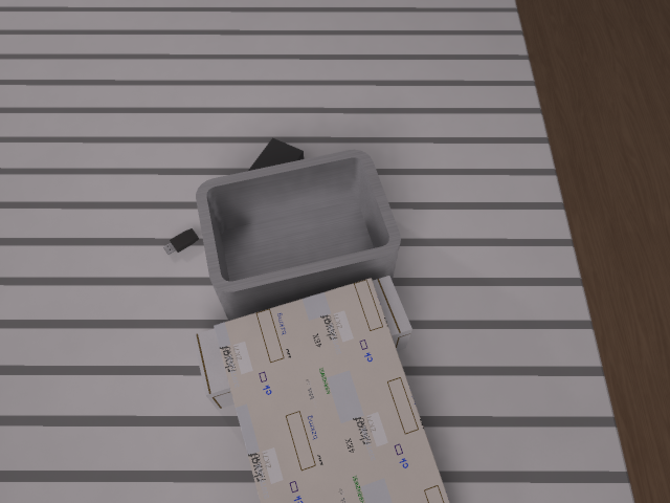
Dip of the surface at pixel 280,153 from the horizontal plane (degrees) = 0
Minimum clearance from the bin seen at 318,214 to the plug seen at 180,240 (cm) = 1.0
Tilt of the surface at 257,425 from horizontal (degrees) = 13
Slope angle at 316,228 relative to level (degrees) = 0
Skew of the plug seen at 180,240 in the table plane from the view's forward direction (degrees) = 54
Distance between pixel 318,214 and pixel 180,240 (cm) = 11.0
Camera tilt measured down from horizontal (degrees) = 61
